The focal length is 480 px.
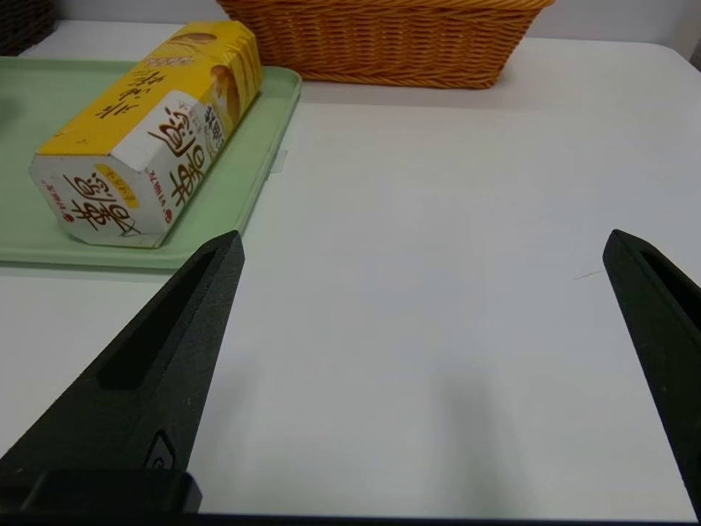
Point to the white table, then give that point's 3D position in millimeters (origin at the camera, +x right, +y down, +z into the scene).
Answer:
(458, 218), at (69, -28, 298)

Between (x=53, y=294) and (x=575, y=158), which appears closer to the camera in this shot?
(x=53, y=294)

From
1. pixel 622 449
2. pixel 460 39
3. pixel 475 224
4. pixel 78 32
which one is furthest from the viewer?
pixel 78 32

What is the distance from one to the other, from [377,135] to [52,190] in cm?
22.4

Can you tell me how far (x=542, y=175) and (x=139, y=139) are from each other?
261 millimetres

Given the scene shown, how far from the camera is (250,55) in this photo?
0.385m

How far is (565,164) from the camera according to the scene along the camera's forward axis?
34.5cm

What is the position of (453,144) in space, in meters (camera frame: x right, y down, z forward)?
(0.081, -0.093, 0.367)

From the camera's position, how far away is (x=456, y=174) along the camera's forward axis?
33.7 centimetres

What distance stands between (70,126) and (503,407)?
0.259 m

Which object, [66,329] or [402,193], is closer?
[66,329]

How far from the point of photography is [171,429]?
8.0cm

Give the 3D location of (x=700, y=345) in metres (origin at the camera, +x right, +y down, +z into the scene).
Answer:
(0.060, 0.014, 0.076)

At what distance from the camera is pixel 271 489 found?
17.9cm

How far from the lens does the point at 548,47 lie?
527mm

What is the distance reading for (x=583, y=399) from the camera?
0.203 metres

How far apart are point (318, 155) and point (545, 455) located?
25.3 cm

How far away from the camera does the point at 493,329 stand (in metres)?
0.232
